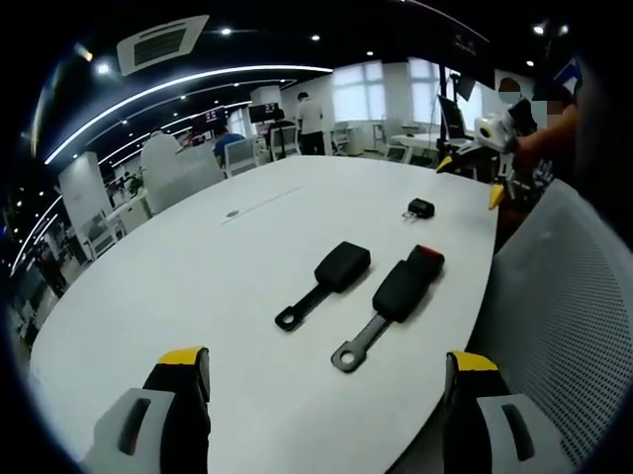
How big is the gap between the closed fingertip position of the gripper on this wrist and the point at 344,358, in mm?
93

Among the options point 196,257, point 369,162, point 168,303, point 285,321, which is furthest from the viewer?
point 369,162

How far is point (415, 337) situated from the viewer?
20.1 centimetres

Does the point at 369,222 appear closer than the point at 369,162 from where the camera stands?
Yes

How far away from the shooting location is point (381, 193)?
1.701 feet

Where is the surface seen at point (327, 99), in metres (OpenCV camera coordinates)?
(0.024, -3.834, 4.246)

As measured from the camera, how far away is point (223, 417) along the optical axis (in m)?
0.143

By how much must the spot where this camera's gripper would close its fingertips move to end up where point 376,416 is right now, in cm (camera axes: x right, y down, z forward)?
(4.0, 8.7, 2.5)

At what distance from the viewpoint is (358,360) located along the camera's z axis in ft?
0.612

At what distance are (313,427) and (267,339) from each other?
4.51 inches

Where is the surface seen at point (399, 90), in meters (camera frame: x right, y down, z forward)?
(1.461, -3.284, 3.135)

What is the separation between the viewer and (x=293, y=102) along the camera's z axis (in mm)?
4977

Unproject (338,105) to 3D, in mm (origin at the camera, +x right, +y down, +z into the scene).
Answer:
(284, -3539, 4150)

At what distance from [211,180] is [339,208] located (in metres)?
0.914

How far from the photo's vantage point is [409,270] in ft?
0.794

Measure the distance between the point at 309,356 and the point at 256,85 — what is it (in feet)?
21.772

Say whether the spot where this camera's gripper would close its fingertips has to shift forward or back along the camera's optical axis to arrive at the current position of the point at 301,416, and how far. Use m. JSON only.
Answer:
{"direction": "forward", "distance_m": 0.032}

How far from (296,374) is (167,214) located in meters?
0.828

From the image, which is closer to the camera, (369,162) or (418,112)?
(369,162)

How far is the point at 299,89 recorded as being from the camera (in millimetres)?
4693

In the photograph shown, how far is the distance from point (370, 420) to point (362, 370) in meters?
0.053

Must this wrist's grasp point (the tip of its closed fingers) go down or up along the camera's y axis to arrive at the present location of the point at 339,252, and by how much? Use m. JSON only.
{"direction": "up", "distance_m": 0.058}

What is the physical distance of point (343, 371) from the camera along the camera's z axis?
0.183 metres

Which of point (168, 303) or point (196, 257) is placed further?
point (196, 257)

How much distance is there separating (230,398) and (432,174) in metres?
0.797

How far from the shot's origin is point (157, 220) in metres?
0.638

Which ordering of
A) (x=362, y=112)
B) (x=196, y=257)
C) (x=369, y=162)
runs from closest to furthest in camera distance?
(x=196, y=257)
(x=369, y=162)
(x=362, y=112)
